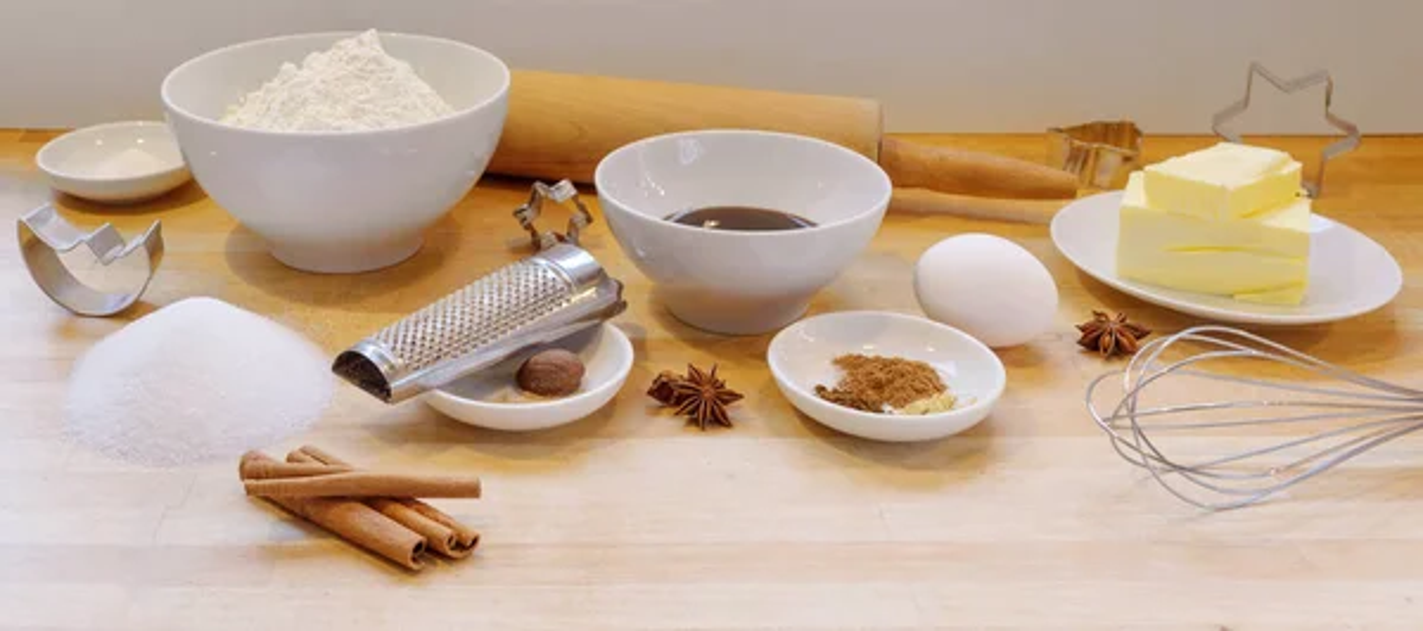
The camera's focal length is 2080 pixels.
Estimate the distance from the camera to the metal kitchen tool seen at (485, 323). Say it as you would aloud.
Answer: eighty-three centimetres
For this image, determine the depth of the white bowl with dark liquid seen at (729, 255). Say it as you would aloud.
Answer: eighty-five centimetres
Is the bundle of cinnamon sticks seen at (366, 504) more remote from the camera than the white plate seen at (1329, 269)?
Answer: no
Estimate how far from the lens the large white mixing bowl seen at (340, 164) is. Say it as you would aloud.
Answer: eighty-seven centimetres
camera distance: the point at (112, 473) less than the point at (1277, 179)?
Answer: yes
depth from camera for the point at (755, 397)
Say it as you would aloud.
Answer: eighty-four centimetres
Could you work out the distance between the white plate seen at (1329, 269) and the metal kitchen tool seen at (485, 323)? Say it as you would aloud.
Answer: thirty-nine centimetres
